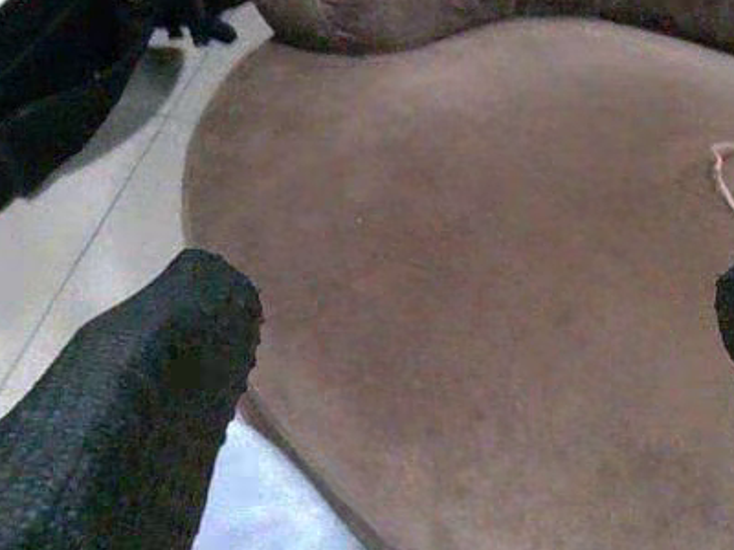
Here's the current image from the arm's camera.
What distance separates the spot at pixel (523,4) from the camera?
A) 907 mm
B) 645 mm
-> B) 645 mm
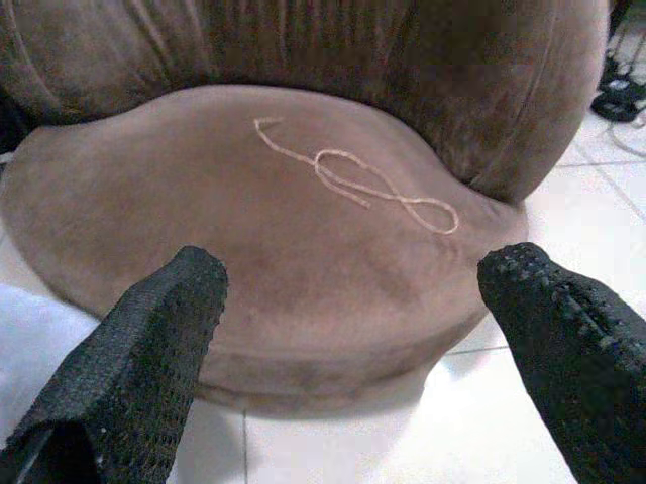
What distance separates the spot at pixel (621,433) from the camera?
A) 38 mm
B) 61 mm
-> B) 61 mm
